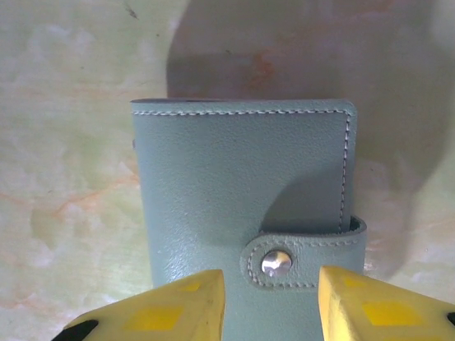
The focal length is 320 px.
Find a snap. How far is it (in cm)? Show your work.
Position in the image: (276, 262)
Edge pixels: (261, 264), (291, 264)
Size in pixels = 291 − 261 = 30 px
Real size ≈ 1.0 cm
Distance from the camera = focal length × real size ÷ size in pixels = 320 × 1.0 ÷ 30 = 10.7 cm
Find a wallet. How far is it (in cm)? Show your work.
Position in the image: (239, 182)
Edge pixels: (146, 226), (365, 226)
Size in pixels = 365 − 146 = 219 px
Real size ≈ 7.6 cm
Distance from the camera = focal length × real size ÷ size in pixels = 320 × 7.6 ÷ 219 = 11.1 cm
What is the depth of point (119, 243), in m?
0.140
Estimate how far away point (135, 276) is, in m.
0.144
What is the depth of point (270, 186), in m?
0.102
